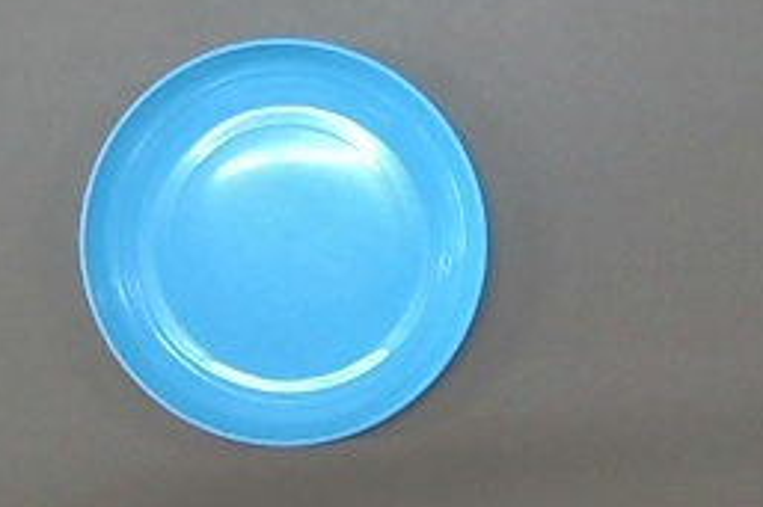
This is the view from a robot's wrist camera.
- need width of the blue plate located at 280,223
(Unit: mm) Digits only.
= 197
